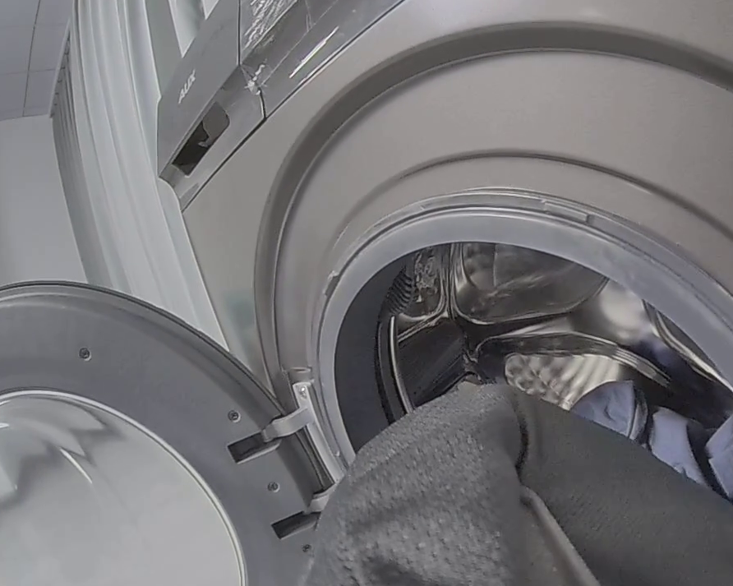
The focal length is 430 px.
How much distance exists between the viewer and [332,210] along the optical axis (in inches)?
10.45

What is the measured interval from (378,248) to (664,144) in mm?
153

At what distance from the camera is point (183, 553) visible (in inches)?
13.10

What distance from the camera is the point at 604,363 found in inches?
17.38

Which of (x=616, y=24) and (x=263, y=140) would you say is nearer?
(x=616, y=24)

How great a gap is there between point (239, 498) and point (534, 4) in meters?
0.39

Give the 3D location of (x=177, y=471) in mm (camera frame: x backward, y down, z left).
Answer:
(-336, 143, 157)

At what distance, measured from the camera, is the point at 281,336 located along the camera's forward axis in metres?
0.37

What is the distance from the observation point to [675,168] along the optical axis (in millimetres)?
120

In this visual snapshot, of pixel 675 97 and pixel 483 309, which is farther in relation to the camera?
pixel 483 309

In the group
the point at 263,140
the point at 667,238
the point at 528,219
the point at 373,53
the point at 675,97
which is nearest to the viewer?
the point at 675,97

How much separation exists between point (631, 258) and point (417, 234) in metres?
0.10

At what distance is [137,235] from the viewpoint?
1.75m

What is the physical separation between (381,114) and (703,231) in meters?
0.16

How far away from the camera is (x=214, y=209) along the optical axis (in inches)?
14.32

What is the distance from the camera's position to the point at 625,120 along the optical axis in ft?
0.41

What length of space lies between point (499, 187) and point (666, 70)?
85 millimetres

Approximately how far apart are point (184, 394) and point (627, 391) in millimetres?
393

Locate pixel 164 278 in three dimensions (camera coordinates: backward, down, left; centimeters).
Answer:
(-161.2, -4.7, 76.8)

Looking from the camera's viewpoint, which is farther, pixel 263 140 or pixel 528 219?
pixel 263 140

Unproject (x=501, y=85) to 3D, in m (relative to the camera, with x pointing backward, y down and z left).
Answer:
(-0.157, -0.086, -0.053)

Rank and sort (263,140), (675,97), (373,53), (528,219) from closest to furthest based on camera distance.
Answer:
(675,97) → (528,219) → (373,53) → (263,140)

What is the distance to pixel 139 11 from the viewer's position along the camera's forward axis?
4.439 feet
